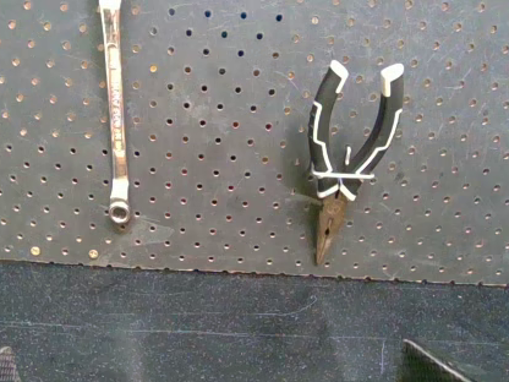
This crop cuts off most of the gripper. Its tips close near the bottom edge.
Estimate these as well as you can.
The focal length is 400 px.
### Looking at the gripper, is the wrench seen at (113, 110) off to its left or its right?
Left

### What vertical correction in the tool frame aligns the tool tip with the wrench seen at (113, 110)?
1.4 cm up

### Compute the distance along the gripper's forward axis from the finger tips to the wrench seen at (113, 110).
23.6 cm

